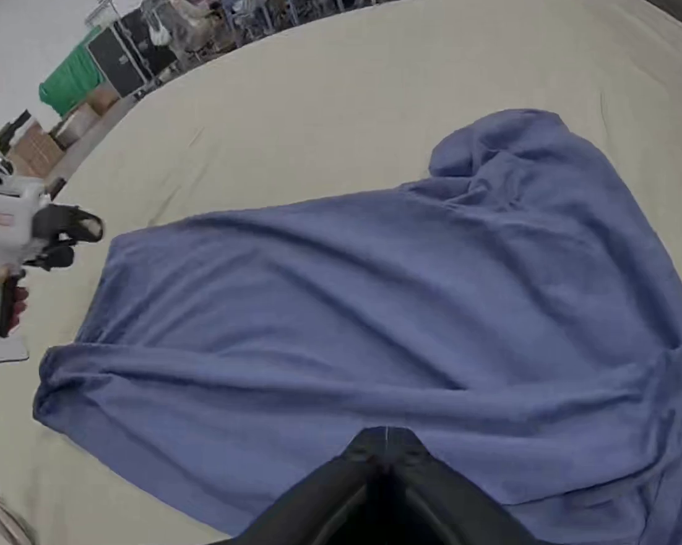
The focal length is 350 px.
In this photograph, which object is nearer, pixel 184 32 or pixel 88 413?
pixel 88 413

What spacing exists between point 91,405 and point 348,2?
3576mm

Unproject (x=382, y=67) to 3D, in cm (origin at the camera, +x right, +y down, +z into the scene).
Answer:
(6.2, -35.6, 54.4)

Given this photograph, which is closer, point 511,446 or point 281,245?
point 511,446

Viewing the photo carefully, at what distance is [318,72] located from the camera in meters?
0.627

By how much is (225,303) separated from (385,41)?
2.071 ft

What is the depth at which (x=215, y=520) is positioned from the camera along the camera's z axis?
21.2 cm

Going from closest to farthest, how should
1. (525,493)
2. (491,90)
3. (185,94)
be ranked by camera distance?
(525,493)
(491,90)
(185,94)

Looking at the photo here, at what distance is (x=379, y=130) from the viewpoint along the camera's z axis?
41.4 centimetres

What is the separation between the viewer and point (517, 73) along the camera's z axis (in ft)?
1.332

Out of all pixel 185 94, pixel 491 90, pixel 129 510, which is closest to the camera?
pixel 129 510

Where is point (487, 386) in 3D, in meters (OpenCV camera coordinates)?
(0.092, 0.072, 0.201)

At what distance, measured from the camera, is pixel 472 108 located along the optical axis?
0.382 metres

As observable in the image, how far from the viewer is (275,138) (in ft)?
1.634

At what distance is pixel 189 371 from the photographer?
29.3 cm

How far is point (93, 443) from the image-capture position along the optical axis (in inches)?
11.68

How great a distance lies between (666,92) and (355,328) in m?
0.510

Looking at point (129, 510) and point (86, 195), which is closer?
point (129, 510)

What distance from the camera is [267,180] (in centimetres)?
43.1

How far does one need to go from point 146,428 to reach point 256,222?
9.20 inches

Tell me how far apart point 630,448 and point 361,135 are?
16.48 inches

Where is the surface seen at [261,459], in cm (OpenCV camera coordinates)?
(-6.1, 13.4, 22.8)

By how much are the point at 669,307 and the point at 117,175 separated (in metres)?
1.005
